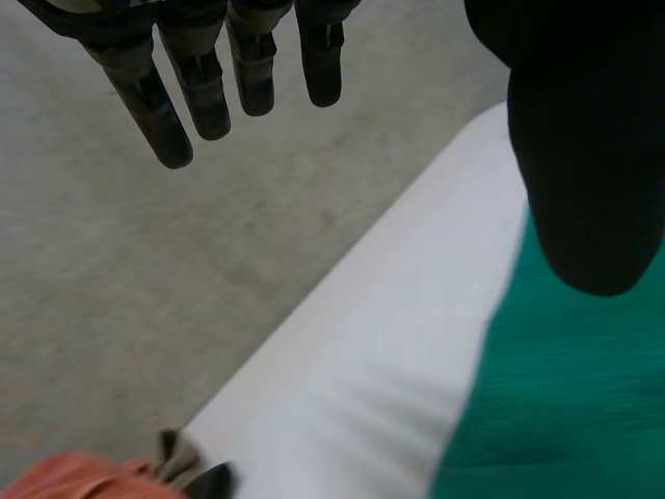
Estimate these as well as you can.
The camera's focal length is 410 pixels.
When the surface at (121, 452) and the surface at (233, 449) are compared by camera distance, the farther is the surface at (121, 452).
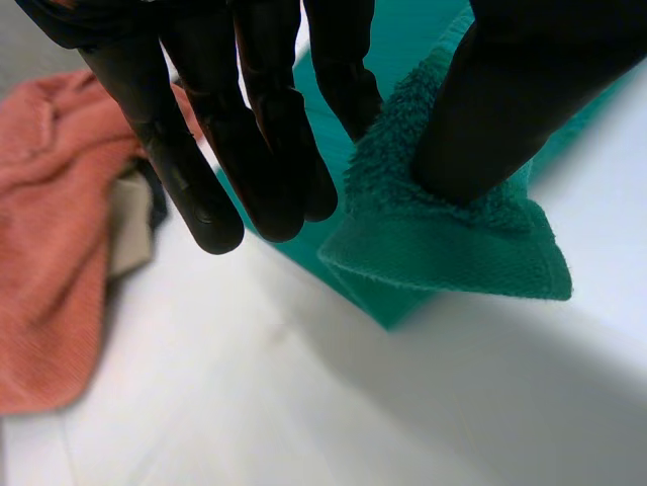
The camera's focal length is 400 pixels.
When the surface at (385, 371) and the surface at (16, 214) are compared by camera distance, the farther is the surface at (16, 214).
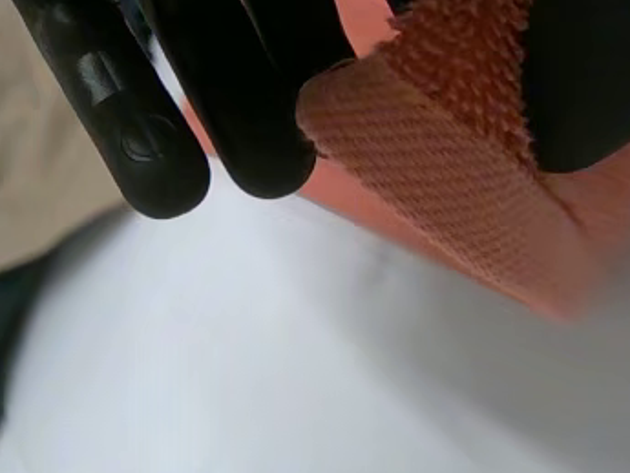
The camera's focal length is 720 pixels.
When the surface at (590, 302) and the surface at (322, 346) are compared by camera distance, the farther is the surface at (322, 346).
